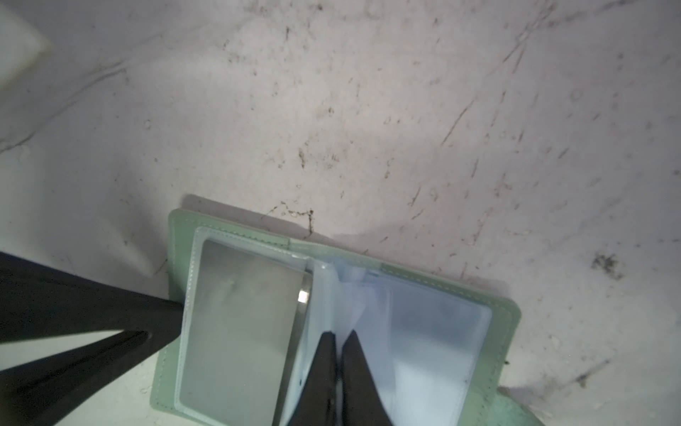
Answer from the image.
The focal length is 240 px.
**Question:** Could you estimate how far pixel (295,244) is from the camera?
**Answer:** Approximately 112 mm.

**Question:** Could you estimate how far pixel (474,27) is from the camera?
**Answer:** Approximately 95 mm.

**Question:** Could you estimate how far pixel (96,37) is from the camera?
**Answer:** Approximately 115 mm.

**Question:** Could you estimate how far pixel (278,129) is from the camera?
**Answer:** Approximately 108 mm.

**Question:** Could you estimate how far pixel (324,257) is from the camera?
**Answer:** Approximately 111 mm.

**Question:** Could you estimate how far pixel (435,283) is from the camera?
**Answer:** Approximately 105 mm.

